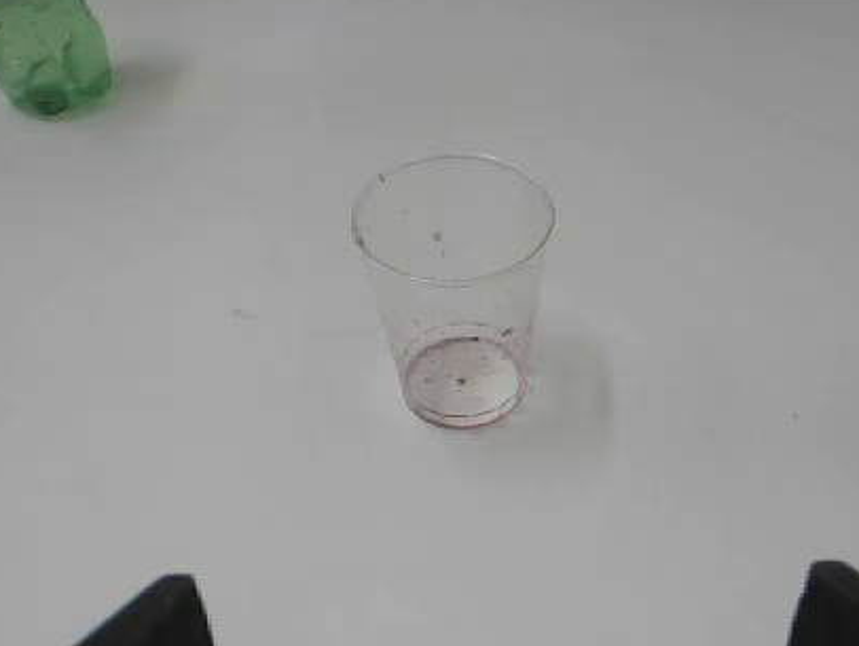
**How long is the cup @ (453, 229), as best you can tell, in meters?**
About 0.105m, I think.

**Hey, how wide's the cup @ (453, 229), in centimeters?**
6.3cm or so.

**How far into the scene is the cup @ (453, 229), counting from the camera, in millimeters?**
Somewhere near 417mm.

